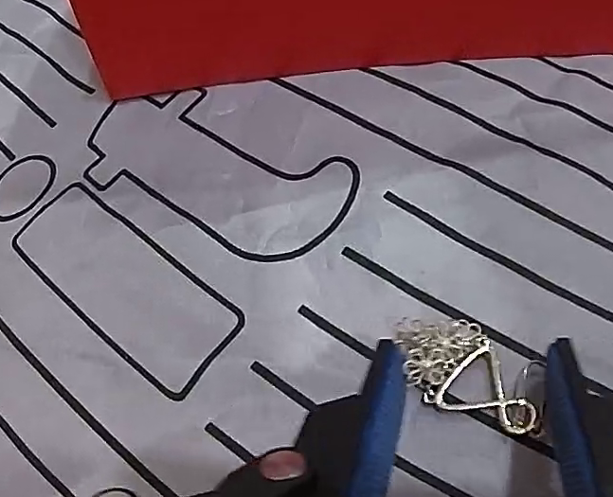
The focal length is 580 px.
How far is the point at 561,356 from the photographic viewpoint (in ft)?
0.34

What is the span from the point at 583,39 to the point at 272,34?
0.328ft

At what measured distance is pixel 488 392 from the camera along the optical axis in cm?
12.3

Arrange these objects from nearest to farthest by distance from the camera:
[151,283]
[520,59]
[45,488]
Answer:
[45,488]
[151,283]
[520,59]

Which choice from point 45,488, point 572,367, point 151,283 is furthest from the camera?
point 151,283

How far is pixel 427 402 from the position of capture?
12.4cm

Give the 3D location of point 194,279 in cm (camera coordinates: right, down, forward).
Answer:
(-2.9, 0.8, 14.9)

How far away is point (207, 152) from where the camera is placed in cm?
17.0

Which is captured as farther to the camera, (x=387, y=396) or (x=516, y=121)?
(x=516, y=121)

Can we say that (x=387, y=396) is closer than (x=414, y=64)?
Yes

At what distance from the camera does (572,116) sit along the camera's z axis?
15.8 centimetres

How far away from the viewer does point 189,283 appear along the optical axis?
14.9cm

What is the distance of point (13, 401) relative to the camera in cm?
13.8

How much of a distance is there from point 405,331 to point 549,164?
64 millimetres

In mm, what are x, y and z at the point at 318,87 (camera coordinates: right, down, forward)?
(3, -50, 178)

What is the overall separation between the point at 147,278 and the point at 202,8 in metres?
0.08

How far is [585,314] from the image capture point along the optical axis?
0.13 m

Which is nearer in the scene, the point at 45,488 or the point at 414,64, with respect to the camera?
the point at 45,488

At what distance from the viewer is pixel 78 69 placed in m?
0.20

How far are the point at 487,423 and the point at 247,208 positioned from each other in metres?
0.08

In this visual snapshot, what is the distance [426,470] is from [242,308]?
0.190 ft

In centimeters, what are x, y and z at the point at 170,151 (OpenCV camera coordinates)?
(-4.2, -2.8, 17.3)

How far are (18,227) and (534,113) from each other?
0.533 feet
